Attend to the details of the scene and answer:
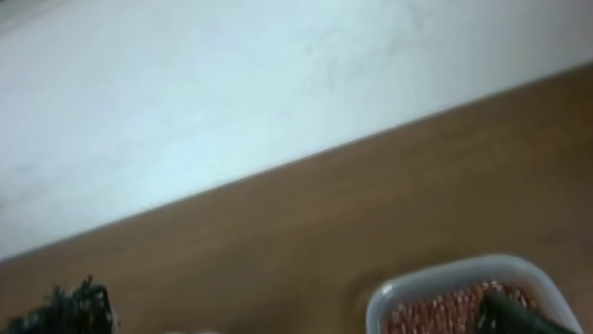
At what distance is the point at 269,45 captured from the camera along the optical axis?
53.2 cm

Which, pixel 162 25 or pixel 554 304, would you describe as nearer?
pixel 554 304

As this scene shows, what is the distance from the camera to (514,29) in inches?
20.97

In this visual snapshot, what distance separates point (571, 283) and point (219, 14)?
1.672 ft

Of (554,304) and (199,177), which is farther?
(199,177)

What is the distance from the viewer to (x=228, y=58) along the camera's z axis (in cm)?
54.2

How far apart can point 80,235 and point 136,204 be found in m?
0.15

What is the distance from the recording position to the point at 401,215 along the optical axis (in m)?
0.50

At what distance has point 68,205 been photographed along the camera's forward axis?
0.71m

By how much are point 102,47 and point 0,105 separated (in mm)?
204

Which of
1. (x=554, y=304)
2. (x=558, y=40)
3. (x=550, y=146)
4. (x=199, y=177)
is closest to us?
(x=554, y=304)

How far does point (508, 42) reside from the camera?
1.790ft

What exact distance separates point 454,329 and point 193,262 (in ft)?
1.27

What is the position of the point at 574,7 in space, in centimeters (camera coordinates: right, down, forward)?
(38.4, -22.0, 51.6)

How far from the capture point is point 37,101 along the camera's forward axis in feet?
1.87

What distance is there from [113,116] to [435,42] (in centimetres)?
50.2

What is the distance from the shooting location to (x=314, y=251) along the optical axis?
513 millimetres

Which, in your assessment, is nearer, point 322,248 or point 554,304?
point 554,304

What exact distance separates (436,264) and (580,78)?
37.5 cm

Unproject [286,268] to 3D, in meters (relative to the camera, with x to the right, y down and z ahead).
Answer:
(-0.013, 0.137, 0.510)

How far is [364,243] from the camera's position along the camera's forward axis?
1.616ft

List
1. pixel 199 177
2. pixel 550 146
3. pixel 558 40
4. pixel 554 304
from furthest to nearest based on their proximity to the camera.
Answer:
pixel 199 177 > pixel 558 40 > pixel 550 146 > pixel 554 304

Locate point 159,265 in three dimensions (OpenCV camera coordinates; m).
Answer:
(-0.220, 0.159, 0.605)
